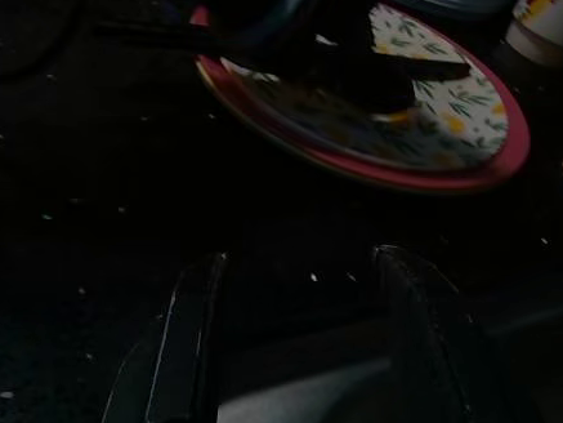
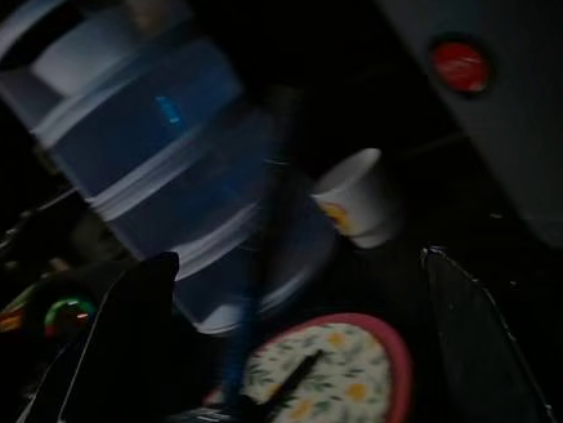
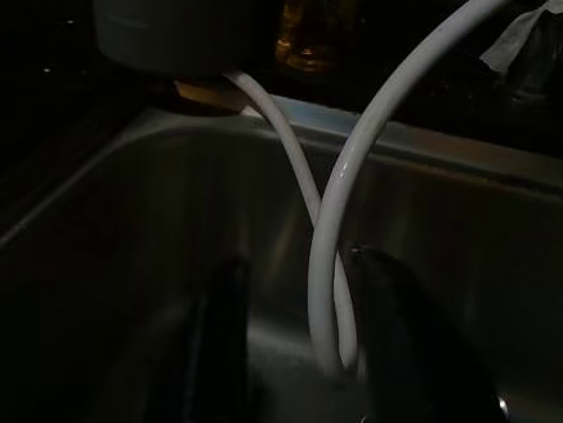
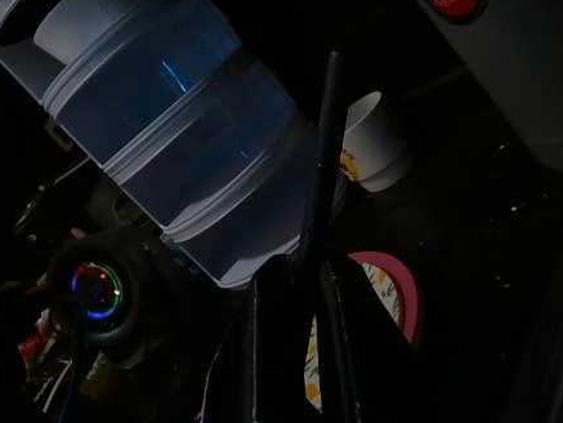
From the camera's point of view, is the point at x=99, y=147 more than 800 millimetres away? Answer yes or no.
no

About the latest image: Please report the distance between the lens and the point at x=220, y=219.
584 millimetres

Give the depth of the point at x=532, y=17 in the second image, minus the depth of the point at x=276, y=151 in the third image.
-60 millimetres

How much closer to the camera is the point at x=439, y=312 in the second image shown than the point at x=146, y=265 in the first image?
104 millimetres

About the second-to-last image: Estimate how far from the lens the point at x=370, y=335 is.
91 millimetres

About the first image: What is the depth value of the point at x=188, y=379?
72 millimetres

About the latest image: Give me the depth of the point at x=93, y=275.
690 millimetres

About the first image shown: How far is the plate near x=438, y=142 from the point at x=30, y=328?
226 millimetres

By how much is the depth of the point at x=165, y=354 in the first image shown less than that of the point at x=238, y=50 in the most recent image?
513 millimetres

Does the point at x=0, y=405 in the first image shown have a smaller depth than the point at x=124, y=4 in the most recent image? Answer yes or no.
yes

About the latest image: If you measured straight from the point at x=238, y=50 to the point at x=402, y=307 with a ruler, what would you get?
372 millimetres

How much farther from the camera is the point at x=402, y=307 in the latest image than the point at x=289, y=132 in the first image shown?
92 millimetres

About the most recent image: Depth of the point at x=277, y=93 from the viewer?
620 millimetres

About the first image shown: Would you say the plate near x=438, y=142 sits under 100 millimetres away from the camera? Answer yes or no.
no

